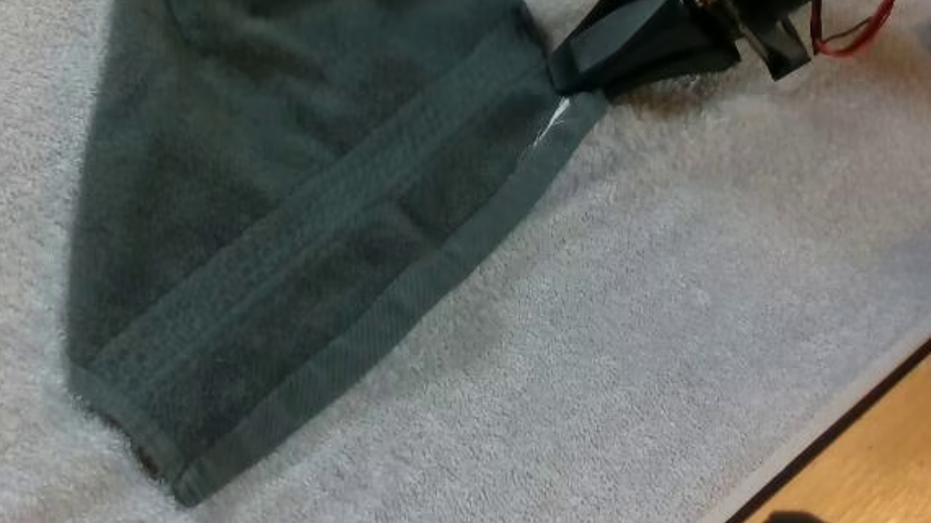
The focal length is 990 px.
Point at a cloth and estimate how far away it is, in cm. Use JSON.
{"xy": [323, 113], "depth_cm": 41.3}
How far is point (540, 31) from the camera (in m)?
0.467
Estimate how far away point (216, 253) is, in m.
0.373
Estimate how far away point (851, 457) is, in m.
0.422
